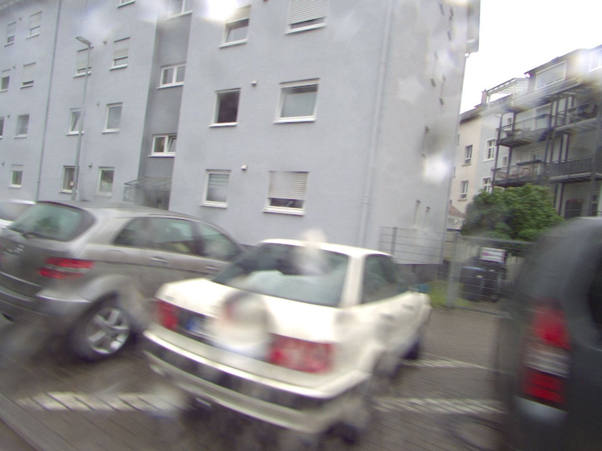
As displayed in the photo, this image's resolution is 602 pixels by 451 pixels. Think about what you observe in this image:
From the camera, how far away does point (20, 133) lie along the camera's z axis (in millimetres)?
20834

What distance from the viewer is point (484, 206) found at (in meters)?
15.9

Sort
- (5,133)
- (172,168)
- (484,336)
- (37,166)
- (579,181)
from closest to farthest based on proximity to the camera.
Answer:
1. (484,336)
2. (172,168)
3. (37,166)
4. (5,133)
5. (579,181)

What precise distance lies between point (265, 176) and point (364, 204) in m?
3.45

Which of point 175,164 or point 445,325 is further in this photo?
point 175,164

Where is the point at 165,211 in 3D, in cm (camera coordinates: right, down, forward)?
(-540, -55, 1457)

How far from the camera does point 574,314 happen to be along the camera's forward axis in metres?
1.96

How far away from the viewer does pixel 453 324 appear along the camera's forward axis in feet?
25.4

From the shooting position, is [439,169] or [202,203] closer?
[202,203]

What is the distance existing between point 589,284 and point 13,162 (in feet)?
85.2

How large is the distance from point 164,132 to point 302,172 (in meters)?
6.96

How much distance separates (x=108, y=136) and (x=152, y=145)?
8.33 ft

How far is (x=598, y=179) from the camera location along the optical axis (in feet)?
80.9

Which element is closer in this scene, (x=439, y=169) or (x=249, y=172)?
(x=249, y=172)

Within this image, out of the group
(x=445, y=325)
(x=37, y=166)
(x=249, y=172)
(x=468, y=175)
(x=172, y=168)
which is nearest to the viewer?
(x=445, y=325)

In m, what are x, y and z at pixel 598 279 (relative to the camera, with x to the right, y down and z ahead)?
(1.50, 0.26, 1.93)

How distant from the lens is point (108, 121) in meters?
16.5

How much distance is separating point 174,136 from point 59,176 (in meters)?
6.66

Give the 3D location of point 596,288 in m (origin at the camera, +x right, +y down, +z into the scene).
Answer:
(1.49, 0.31, 1.93)

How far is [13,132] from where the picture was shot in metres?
20.7

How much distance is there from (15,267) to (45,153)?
18819 millimetres

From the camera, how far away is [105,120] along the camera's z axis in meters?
16.5

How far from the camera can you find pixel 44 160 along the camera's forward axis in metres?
18.8
